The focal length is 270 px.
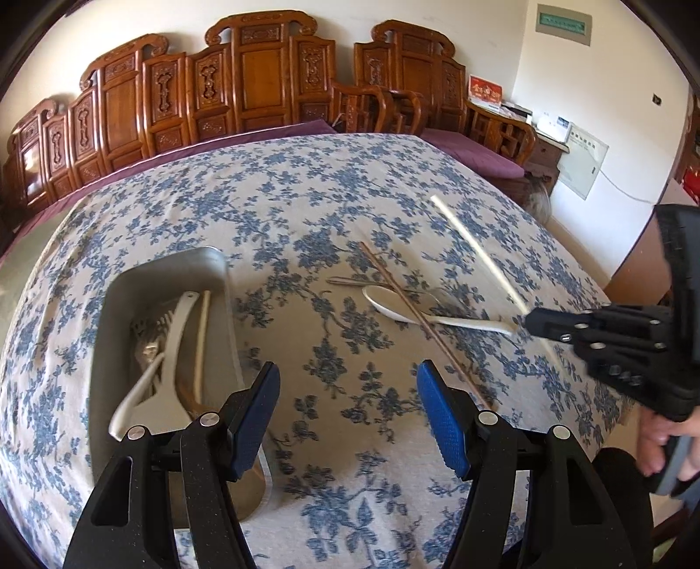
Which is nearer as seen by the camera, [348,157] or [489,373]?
[489,373]

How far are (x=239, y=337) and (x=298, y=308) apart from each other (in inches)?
2.32

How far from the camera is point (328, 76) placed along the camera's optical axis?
957mm

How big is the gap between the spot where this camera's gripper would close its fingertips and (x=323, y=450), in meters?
0.079

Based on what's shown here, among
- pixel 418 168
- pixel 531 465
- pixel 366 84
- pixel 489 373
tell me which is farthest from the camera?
pixel 366 84

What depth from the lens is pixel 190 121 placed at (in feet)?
2.836

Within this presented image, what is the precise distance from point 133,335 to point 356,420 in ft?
0.711

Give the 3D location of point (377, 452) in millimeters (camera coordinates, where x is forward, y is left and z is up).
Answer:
(164, -19, -107)

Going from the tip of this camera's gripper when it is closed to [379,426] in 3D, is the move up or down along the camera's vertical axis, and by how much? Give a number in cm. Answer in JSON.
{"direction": "down", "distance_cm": 5.8}

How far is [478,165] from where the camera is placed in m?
0.875

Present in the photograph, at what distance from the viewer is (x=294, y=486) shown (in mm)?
144

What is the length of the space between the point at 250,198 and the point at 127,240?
8.01 inches

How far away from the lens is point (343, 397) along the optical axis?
19.0cm

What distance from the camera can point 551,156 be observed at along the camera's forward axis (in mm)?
1121

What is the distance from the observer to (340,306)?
24.6 centimetres

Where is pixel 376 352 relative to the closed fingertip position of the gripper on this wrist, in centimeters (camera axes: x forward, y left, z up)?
(8.7, -2.3, -1.0)

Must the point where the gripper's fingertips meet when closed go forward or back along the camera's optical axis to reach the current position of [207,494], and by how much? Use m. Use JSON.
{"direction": "back", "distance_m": 0.086}

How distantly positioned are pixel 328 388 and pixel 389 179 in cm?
37.7

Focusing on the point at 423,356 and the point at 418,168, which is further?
the point at 418,168

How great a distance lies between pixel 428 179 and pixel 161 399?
515 mm

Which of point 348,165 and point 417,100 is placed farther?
point 417,100

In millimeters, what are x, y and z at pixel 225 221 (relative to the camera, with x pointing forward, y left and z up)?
(323, 166, 103)

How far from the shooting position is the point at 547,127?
3.668ft

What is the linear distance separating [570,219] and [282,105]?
5.966 ft

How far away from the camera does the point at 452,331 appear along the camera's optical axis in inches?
9.33

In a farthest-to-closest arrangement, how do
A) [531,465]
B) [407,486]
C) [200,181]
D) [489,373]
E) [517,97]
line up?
1. [517,97]
2. [200,181]
3. [489,373]
4. [407,486]
5. [531,465]

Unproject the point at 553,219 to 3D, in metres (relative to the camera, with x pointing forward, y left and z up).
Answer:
(1.390, -1.391, 0.535)
